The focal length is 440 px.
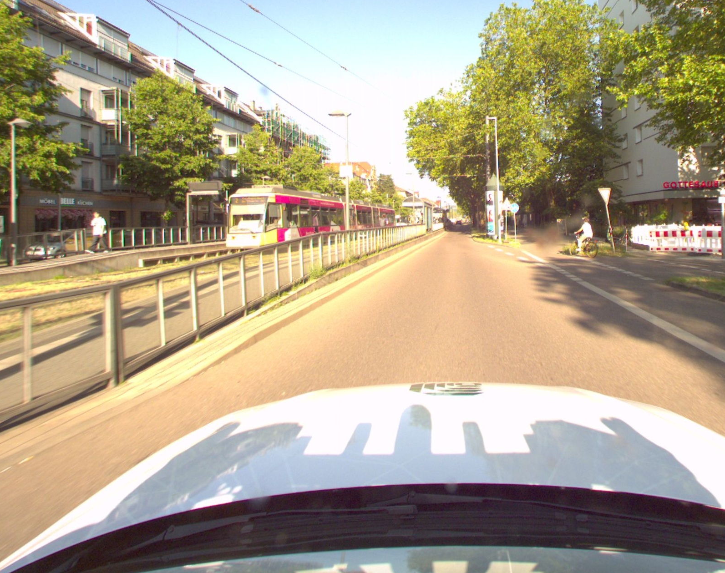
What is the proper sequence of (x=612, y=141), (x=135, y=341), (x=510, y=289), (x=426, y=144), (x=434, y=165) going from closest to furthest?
(x=135, y=341), (x=510, y=289), (x=612, y=141), (x=426, y=144), (x=434, y=165)

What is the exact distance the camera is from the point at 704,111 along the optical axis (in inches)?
533

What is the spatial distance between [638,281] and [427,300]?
5.82 metres

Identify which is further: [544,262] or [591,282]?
[544,262]

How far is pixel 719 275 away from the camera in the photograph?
1078 centimetres

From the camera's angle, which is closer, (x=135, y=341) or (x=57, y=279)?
(x=135, y=341)

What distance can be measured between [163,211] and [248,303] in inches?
1658

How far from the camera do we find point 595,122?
3364cm

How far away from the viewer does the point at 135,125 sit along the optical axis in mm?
35455

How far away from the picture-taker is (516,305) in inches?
323

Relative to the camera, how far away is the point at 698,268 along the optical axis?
41.3 feet

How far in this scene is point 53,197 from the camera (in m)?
28.0

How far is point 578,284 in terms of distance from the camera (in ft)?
34.4

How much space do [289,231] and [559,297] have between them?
55.9 feet

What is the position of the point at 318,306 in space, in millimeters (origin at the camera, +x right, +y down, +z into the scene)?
(-719, 332, 8551)

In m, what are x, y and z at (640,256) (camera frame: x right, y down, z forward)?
(11.97, -1.14, 17.28)

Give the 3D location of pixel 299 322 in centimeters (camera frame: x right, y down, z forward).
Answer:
(-94, 53, 760)

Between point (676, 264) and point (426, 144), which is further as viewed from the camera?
point (426, 144)

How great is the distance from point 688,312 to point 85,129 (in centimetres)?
4170

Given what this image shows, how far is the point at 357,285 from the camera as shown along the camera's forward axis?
11312 millimetres

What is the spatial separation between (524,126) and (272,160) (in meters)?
32.0

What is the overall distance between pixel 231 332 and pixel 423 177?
6594 cm

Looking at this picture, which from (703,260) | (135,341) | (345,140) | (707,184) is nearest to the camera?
(135,341)
